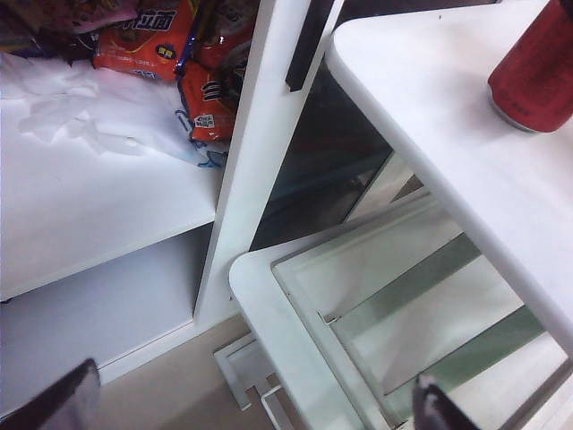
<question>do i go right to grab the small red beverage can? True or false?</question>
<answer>true</answer>
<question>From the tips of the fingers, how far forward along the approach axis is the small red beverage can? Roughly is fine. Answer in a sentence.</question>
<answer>Along the gripper's pointing direction, the small red beverage can lies ahead of the fingertips by 0.23 m.</answer>
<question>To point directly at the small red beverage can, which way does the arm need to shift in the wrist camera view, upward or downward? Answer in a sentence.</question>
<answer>To point right at the small red beverage can, the image-frame shift for the gripper is up.</answer>
